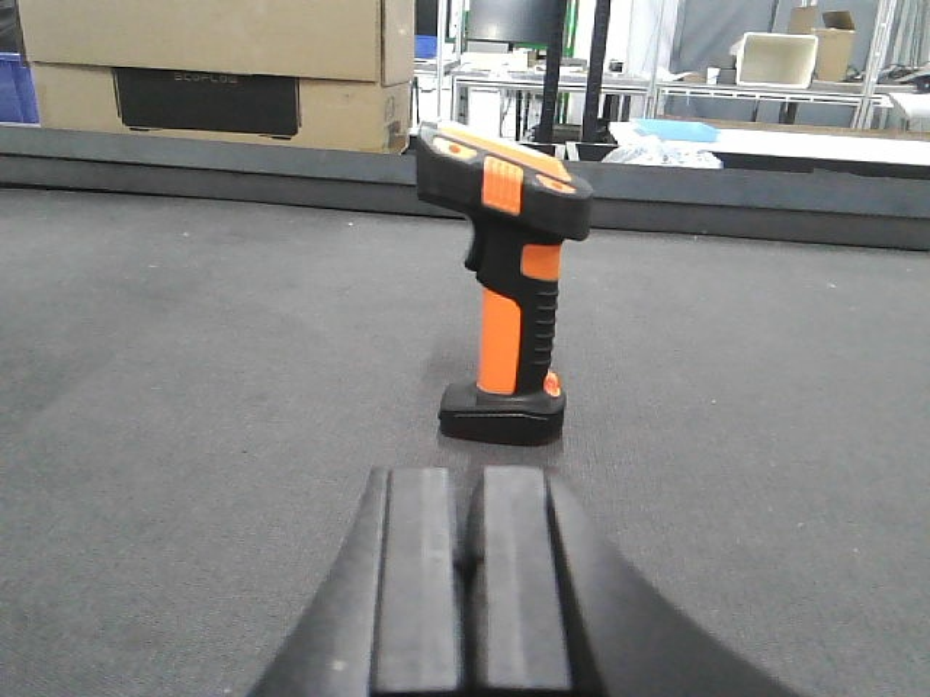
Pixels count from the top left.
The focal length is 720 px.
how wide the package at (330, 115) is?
~8.7 centimeters.
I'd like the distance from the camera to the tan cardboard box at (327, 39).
~91.0 centimeters.
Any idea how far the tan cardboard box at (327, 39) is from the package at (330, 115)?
~9.4 centimeters.
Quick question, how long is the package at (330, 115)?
~50.5 centimeters.
